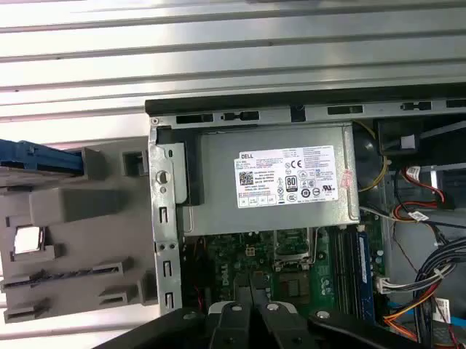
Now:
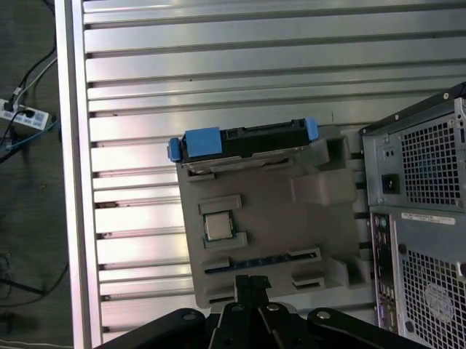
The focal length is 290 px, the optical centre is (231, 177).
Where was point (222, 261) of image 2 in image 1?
[27, 274]
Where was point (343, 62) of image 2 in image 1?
[167, 73]
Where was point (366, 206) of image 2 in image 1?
hidden
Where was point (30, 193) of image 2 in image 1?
out of view
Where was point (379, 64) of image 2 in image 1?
[207, 74]
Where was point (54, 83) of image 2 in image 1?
out of view
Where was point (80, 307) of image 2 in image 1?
out of view
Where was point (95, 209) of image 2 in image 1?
out of view
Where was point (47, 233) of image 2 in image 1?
out of view
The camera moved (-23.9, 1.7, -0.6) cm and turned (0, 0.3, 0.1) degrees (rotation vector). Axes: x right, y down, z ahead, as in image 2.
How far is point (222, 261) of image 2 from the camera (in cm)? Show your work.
Match in image 1: (27, 274)
Lens distortion: small
Corrected for the turn = (27, 274) rotated by (0, -0.3, -0.1) degrees = (25, 275)
Shift in x = 25 − 222 = -197 px
Pixels from centre = 25 − 231 = -206 px
Depth = (focal length × move right − pixels from centre × move ahead) ÷ shift = (290 × (-23.9) − (-206) × (-0.6)) ÷ (-197) = (-6931 − 123.6) ÷ (-197) = -7054.6 ÷ (-197) = 35.8 cm
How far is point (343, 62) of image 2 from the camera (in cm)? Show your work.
Match in image 1: (167, 73)
Lens distortion: small
Corrected for the turn = (167, 73) rotated by (0, -0.3, -0.1) degrees = (165, 73)
Shift in x = 165 − 343 = -178 px
Pixels from centre = 165 − 231 = -66 px
Depth = (focal length × move right − pixels from centre × move ahead) ÷ shift = (290 × (-23.9) − (-66) × (-0.6)) ÷ (-178) = (-6931 − 39.6) ÷ (-178) = -6970.6 ÷ (-178) = 39.2 cm
